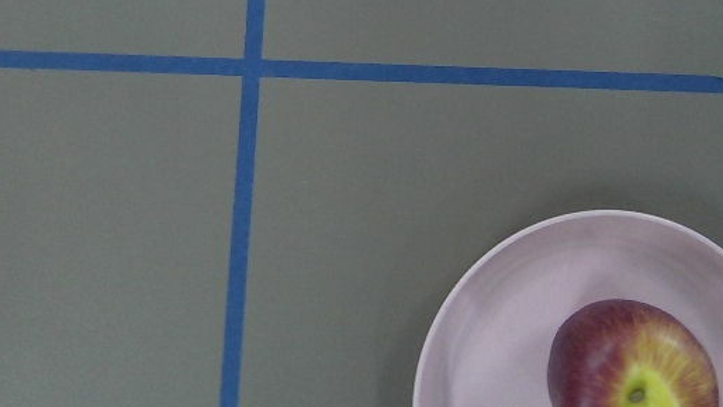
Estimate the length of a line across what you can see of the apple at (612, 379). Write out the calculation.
True size ≈ 7.5 cm
Edges: (547, 379), (715, 379)
Size in pixels = 715 - 547 = 168 px
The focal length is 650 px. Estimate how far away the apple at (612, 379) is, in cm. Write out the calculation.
Depth = focal length * true size / size in pixels = 650 * 7.5 / 168 = 29.0 cm
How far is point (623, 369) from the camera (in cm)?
29.3
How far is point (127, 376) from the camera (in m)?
0.358
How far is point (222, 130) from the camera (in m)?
0.370
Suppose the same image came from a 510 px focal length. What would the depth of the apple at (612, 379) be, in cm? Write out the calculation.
Depth = focal length * true size / size in pixels = 510 * 7.5 / 168 = 22.8 cm
